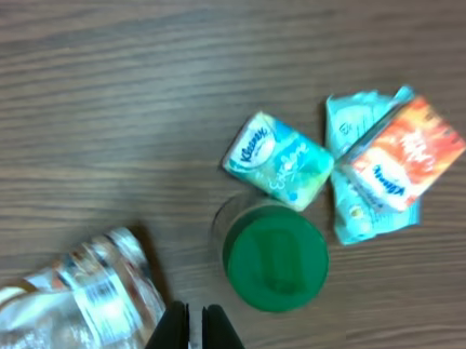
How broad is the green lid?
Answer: Measured across, the green lid comes to 6.9 cm.
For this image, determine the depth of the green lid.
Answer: The distance between the lens and the green lid is 21.9 cm.
